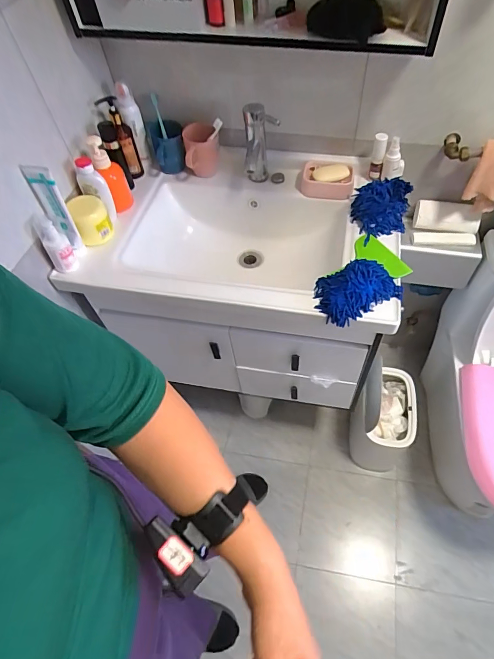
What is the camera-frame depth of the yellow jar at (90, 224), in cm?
82.4
